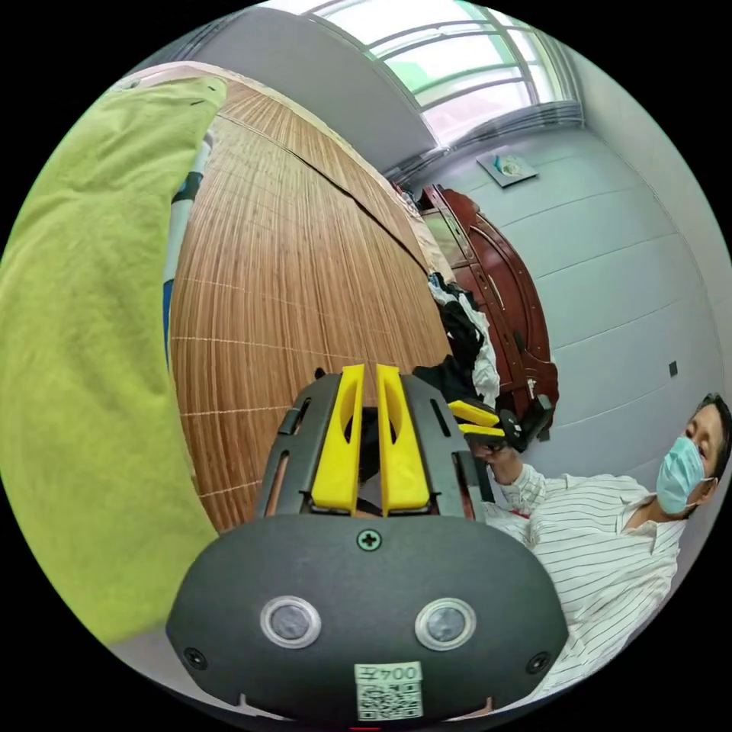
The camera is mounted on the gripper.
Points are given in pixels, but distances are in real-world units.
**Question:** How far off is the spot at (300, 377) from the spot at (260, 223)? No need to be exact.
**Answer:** 32 cm

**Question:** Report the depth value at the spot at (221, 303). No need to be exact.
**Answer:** 24 cm

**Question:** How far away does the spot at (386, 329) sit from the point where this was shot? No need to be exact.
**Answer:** 60 cm

